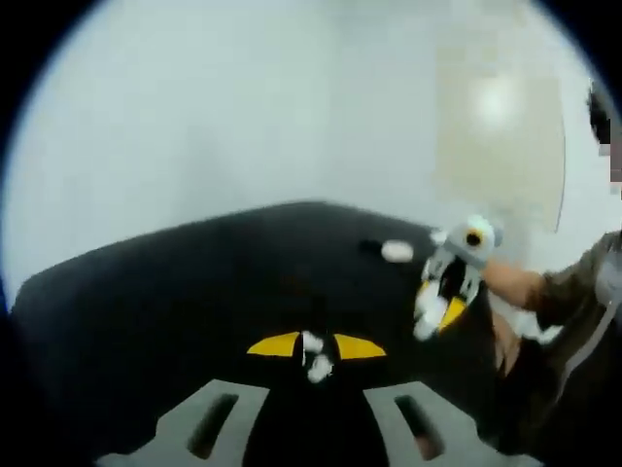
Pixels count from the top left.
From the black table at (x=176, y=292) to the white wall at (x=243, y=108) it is 22 inches.
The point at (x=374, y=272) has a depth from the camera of 13 inches.
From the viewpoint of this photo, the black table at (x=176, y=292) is 8 inches away.
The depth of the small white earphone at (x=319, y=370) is 6 inches.
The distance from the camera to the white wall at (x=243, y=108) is 20 inches.
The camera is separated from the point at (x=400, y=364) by 6 inches.
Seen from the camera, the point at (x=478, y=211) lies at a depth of 23 inches.
